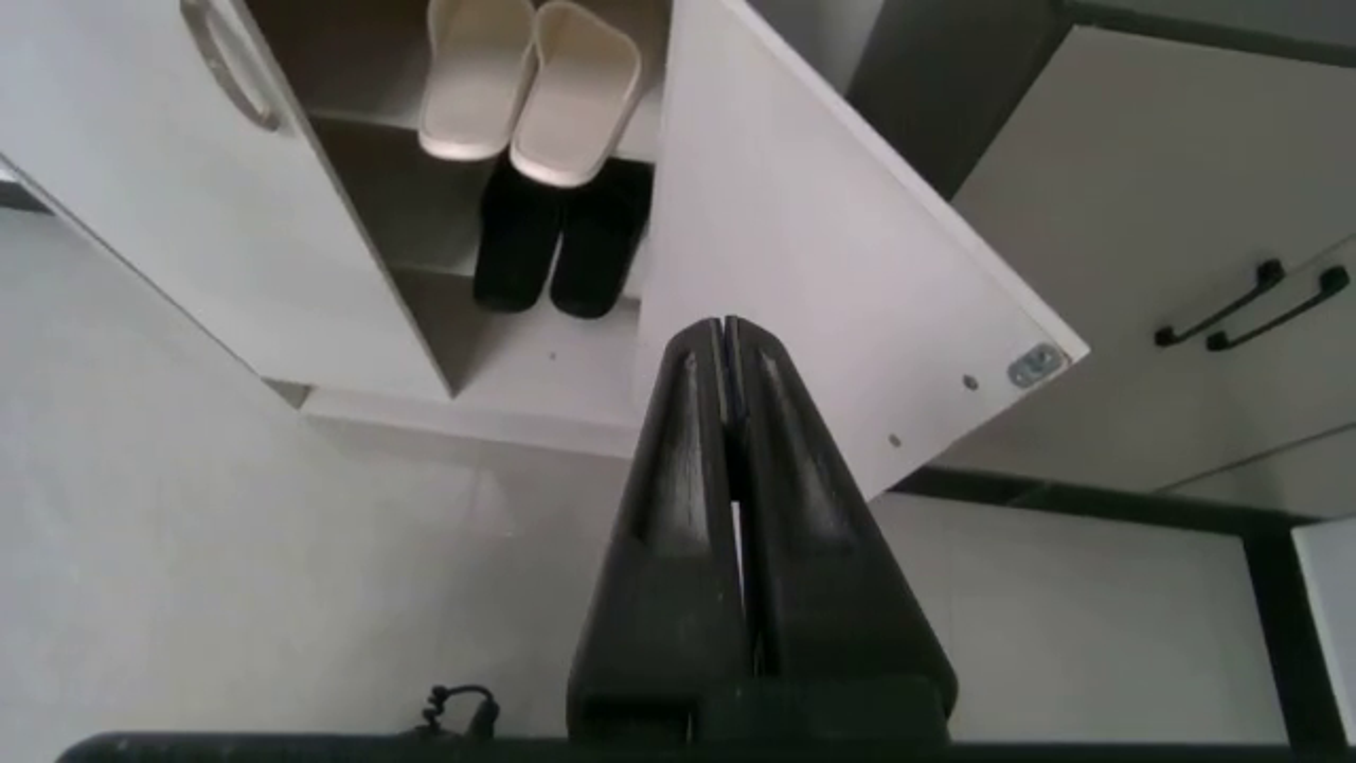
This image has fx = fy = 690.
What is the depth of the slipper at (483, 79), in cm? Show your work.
Physical span ≈ 8.3 cm
Endpoints: (429, 75), (528, 83)
Apparent span = sqrt((528 - 429)^2 + (83 - 75)^2) = 99 px
Depth = focal length * physical span / apparent span = 690 * 8.3 / 99 = 57.8 cm
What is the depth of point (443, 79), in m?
0.57
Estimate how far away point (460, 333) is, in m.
0.97
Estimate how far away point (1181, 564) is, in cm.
115.3
